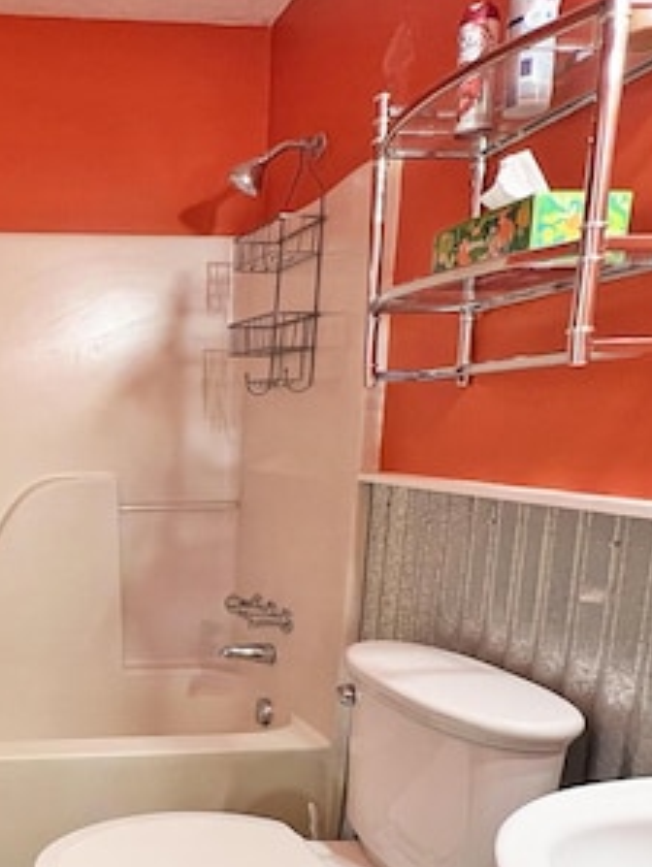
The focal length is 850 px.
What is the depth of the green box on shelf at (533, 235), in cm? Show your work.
Edges: (433, 242), (634, 202)
Physical size ≈ 26.0 cm
Apparent size = sqrt((634 - 433)^2 + (242 - 202)^2) = 205 px
Distance = focal length * physical size / apparent size = 850 * 26.0 / 205 = 107.8 cm
